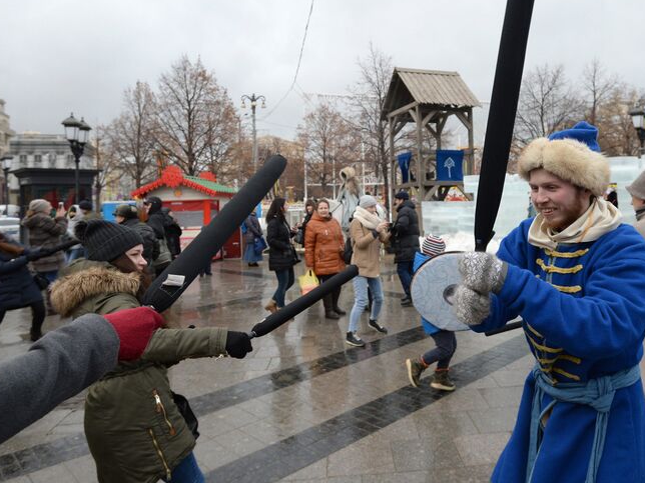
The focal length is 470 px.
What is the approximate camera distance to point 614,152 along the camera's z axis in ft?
87.3

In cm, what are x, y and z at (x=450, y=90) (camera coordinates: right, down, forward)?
(378, -448, 1353)

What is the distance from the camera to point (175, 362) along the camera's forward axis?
2.11 meters

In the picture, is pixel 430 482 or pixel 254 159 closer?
pixel 430 482

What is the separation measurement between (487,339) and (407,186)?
345 inches

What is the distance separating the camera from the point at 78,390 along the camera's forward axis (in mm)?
1189

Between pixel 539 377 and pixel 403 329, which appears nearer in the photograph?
pixel 539 377

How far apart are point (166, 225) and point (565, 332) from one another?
947cm

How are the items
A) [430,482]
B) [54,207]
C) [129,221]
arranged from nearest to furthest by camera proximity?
[430,482] → [129,221] → [54,207]

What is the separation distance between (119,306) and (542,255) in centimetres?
189

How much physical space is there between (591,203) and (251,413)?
359 centimetres

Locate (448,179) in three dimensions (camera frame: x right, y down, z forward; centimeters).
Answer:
(380, -188, 1388)

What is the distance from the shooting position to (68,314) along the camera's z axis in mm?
2282

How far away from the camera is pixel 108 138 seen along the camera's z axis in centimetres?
3085

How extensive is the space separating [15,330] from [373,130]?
1609cm

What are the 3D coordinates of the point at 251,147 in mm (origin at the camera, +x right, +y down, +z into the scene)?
(-5151, -6921, 34342)

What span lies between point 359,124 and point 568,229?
2037cm

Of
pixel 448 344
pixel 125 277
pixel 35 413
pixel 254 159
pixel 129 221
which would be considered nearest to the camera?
pixel 35 413

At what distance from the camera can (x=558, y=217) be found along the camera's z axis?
1.74 metres

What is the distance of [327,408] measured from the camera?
4.42 metres

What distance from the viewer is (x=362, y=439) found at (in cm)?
381

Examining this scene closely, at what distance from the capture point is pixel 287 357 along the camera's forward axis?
5.94m
